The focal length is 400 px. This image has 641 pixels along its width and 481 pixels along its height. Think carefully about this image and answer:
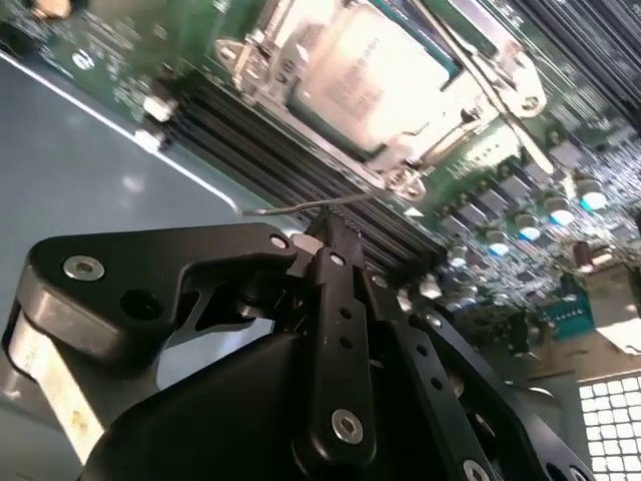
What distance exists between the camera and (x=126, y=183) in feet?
0.569

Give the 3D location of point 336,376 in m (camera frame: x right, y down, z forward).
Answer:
(0.003, 0.024, 0.071)

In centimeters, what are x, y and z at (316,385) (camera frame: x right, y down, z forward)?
(0.0, 2.5, 6.7)

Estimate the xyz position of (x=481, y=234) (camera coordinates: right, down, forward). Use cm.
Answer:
(7.4, -0.2, 18.2)

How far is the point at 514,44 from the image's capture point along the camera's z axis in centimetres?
12.0

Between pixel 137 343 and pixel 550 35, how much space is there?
0.136 meters

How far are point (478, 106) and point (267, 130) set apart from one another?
8.3cm

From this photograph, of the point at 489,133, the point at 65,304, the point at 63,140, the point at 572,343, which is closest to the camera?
the point at 65,304

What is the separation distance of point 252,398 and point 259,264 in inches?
1.64

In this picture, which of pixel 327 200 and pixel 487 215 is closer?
pixel 487 215

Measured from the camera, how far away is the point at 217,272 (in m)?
0.094

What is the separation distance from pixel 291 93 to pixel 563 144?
0.317ft

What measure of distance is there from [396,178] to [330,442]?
125mm

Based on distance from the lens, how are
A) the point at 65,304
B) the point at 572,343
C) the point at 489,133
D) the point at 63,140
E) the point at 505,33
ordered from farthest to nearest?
the point at 572,343, the point at 63,140, the point at 489,133, the point at 505,33, the point at 65,304

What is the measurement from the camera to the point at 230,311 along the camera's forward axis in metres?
0.105

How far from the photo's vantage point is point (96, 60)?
0.549 feet

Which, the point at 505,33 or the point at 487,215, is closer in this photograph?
the point at 505,33

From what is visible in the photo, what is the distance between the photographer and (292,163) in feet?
0.588

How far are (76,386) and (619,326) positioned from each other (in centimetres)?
18.7

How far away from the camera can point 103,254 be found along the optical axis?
0.074 metres

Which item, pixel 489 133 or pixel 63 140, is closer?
pixel 489 133

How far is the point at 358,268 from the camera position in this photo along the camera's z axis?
12.1 cm

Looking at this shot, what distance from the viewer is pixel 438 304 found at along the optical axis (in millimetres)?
228
